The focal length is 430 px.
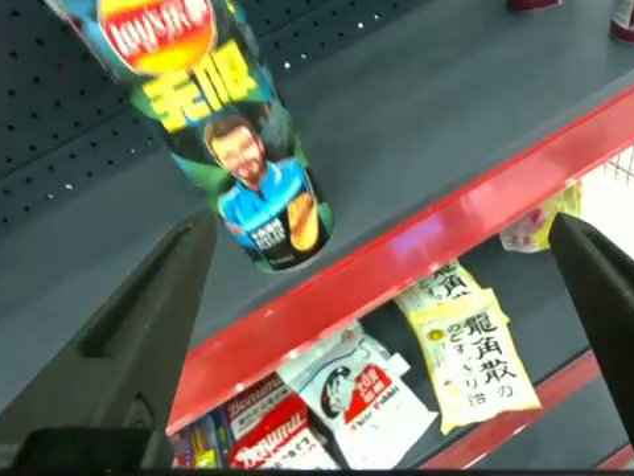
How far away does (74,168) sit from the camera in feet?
1.600

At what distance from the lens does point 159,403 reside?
0.302 ft

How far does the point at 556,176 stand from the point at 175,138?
0.245 m

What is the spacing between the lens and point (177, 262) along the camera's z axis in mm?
106

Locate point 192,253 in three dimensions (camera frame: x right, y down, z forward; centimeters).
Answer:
(-3.1, 0.4, 11.2)

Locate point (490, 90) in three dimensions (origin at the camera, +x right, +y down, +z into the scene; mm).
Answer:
(137, -116, 335)

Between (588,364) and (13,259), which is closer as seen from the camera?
(13,259)

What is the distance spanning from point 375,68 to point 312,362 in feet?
1.372

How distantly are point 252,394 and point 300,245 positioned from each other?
499mm

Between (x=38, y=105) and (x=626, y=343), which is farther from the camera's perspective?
(x=38, y=105)

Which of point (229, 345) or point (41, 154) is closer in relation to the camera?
point (229, 345)

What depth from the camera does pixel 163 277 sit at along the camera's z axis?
0.102 metres

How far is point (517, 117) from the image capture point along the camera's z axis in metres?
0.296

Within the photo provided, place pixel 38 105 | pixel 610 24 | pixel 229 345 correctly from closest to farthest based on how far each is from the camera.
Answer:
pixel 229 345 → pixel 610 24 → pixel 38 105

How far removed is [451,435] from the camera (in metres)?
0.559

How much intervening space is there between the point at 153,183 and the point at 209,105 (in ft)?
0.864

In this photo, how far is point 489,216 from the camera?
11.33 inches

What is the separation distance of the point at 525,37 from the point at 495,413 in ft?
1.437

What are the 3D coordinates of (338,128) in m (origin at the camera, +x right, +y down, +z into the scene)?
(0.020, -0.094, 0.381)

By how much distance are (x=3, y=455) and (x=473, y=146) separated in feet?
0.946

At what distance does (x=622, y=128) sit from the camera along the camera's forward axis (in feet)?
0.952

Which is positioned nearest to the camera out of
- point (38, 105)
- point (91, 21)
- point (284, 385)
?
point (91, 21)

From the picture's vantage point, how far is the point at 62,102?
17.81 inches
